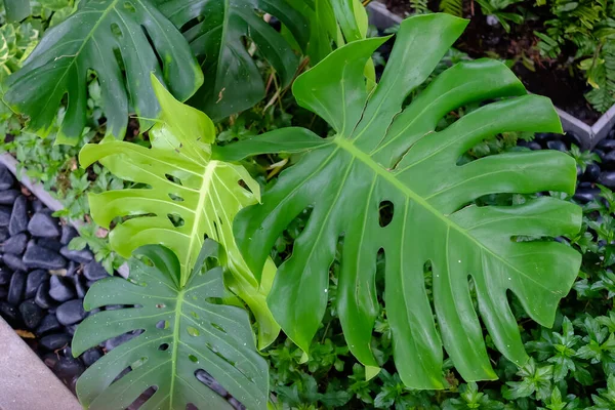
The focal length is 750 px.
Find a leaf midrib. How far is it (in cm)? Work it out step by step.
Pixel: (418, 198)
Edges: (334, 136), (554, 292)
Apparent size = sqrt((554 - 334)^2 + (292 - 136)^2) = 270 px
Real size ≈ 39.0 cm
Depth = focal length * real size / apparent size = 750 * 39.0 / 270 = 108.3 cm
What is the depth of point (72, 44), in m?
1.133
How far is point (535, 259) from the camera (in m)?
1.008
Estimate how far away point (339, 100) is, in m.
1.058
